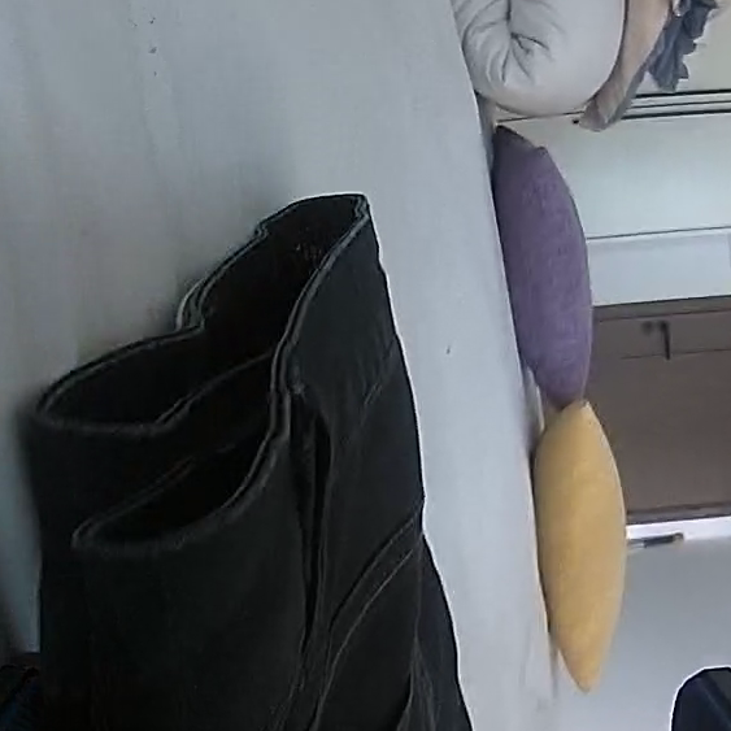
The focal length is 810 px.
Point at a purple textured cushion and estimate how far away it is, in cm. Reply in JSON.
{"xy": [532, 203], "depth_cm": 120.4}
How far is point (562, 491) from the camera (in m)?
1.229
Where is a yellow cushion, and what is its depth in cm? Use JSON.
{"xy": [583, 536], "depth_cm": 122.7}
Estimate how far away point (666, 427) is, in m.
3.547
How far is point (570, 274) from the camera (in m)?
1.244
